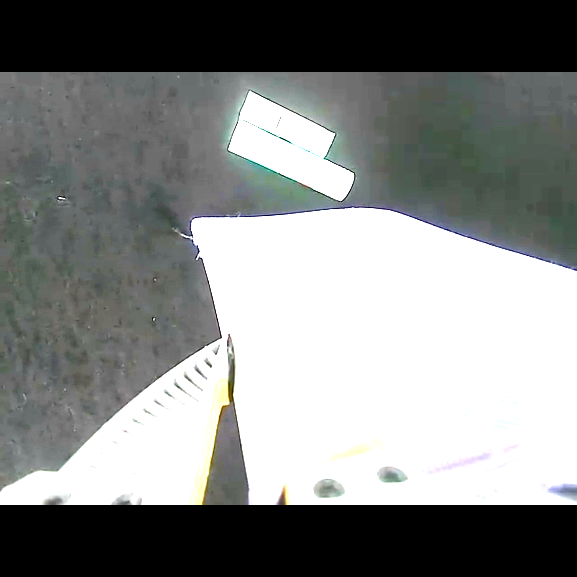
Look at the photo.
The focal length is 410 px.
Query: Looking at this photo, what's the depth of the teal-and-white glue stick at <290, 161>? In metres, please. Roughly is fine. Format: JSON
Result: {"answer_m": 0.29}
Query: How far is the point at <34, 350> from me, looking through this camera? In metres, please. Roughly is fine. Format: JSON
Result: {"answer_m": 0.26}
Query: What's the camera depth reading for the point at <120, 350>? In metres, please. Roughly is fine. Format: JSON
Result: {"answer_m": 0.27}
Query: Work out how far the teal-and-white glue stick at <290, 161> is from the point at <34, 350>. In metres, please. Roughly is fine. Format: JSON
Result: {"answer_m": 0.21}
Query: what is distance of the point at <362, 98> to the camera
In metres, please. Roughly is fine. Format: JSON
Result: {"answer_m": 0.28}
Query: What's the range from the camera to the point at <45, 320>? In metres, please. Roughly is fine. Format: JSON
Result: {"answer_m": 0.26}
